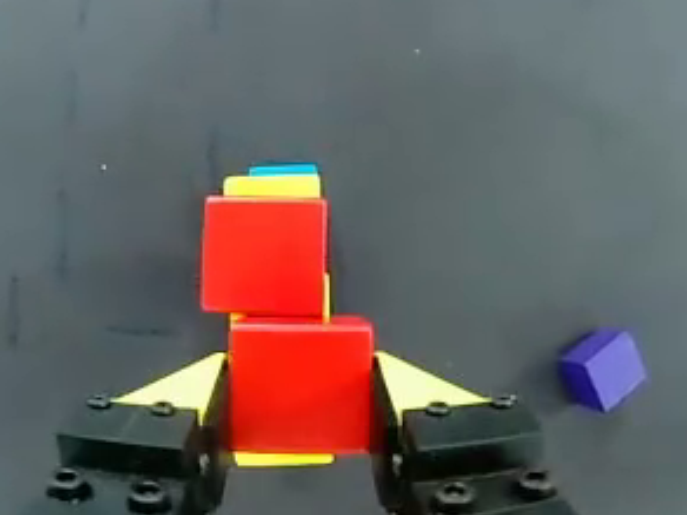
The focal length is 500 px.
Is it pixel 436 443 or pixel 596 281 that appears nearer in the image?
pixel 436 443

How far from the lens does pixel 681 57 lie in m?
0.267

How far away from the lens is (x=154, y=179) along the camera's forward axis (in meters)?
0.239

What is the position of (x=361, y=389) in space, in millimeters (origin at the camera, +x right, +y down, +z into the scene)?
(4, 31, 113)

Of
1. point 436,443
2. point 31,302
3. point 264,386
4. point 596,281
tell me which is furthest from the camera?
point 596,281

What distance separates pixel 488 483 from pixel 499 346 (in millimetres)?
177

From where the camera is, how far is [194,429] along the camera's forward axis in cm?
8.6

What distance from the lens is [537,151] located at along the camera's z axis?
25.3cm

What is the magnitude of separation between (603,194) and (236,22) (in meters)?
0.230

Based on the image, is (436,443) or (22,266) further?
(22,266)

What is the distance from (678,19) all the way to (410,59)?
0.723 feet

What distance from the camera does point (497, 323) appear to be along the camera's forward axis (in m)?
0.244

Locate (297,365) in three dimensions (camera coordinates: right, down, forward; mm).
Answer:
(-10, 25, 113)

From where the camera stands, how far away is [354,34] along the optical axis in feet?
0.826

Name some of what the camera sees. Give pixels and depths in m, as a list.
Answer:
- red cube (299, 377): 0.113 m

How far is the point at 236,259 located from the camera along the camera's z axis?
120mm

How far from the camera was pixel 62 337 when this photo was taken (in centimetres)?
22.9

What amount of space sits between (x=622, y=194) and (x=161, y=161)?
25.8cm
